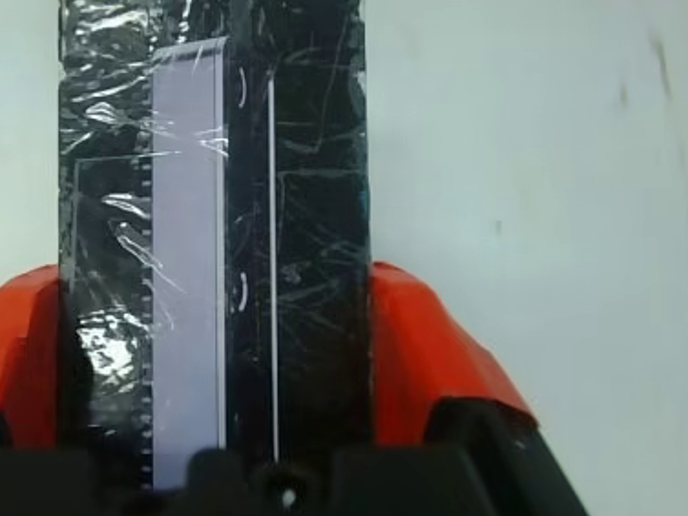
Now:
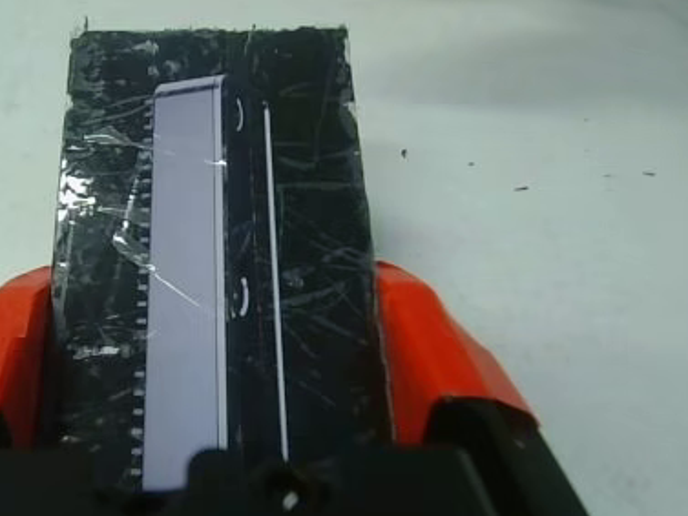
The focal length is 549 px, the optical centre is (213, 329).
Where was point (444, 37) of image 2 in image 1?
out of view
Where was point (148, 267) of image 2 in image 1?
moved
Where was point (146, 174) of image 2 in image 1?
moved
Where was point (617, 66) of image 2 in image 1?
out of view
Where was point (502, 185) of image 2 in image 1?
out of view
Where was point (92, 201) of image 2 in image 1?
moved
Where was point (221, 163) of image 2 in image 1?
moved
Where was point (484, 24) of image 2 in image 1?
out of view
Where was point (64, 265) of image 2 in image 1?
moved
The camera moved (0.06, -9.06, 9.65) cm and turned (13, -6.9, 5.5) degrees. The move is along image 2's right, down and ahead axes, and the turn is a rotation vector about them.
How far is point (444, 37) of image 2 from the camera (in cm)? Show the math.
In image 1: out of view, so can't triangulate
Depth ~ 18.6 cm
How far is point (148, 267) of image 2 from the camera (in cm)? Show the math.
In image 1: it moved, so can't triangulate
Depth ~ 10.9 cm
